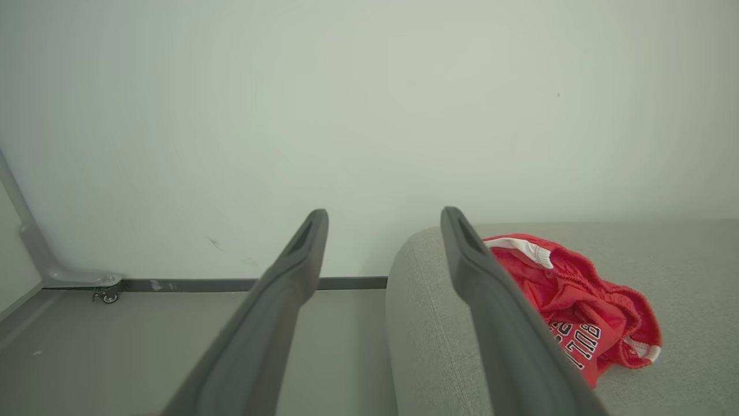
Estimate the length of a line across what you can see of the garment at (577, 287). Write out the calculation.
Actual size ≈ 15.8 cm
Opposite edges: (541, 238), (637, 368)
Apparent size = √((637 - 541)² + (368 - 238)²) = 162 px
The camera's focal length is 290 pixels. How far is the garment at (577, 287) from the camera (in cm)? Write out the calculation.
Depth = focal length · actual size / apparent size = 290 · 15.8 / 162 = 28.3 cm
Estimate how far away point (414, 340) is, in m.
0.419
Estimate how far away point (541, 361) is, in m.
0.060
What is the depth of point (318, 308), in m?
0.852
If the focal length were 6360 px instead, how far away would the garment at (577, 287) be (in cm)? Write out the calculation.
Depth = focal length · actual size / apparent size = 6360 · 15.8 / 162 = 620.3 cm
